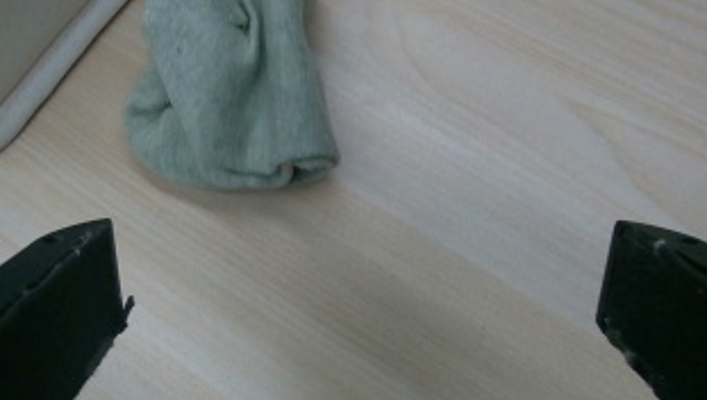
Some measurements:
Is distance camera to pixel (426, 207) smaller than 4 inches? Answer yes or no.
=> No
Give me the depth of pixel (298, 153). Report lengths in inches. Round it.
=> Approx. 6 inches
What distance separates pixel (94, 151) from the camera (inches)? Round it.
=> Approx. 7 inches
